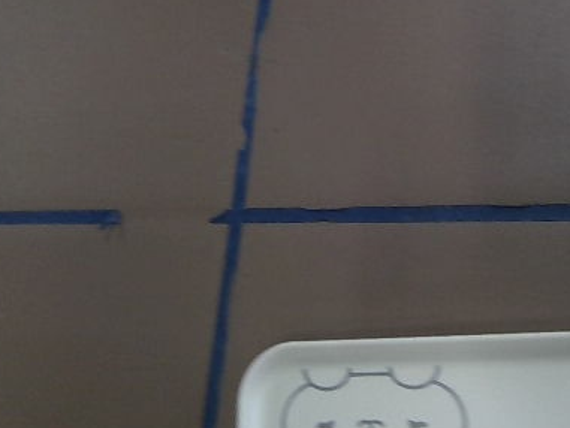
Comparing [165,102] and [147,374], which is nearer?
[147,374]

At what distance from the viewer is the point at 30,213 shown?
1.695ft

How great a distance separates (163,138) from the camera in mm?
488

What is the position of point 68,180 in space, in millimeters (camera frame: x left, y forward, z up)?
(153, 512, 24)

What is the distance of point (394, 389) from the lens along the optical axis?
37.1 cm

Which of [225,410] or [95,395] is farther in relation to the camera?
[95,395]

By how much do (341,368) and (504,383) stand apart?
0.296ft

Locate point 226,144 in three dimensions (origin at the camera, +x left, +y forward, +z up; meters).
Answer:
(0.038, 0.465, 0.046)

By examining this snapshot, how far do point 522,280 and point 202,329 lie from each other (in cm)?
19.5

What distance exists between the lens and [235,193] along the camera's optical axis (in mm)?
451

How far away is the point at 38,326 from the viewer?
48.4 centimetres

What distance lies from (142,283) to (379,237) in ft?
0.526

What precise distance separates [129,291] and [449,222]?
213 mm

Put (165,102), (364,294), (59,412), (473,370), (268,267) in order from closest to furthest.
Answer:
(473,370), (364,294), (268,267), (59,412), (165,102)

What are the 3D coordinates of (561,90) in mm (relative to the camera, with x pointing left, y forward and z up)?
(-158, 381, 71)

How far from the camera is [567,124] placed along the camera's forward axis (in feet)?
1.226

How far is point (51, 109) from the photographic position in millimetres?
538

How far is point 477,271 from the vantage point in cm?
37.1

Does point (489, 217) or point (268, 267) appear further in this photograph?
point (268, 267)

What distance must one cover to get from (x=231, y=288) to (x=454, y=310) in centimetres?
14.0

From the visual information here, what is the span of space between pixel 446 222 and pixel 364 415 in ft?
0.383

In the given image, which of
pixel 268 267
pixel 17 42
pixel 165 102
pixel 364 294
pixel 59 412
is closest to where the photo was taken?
pixel 364 294

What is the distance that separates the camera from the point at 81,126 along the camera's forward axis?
1.710 ft
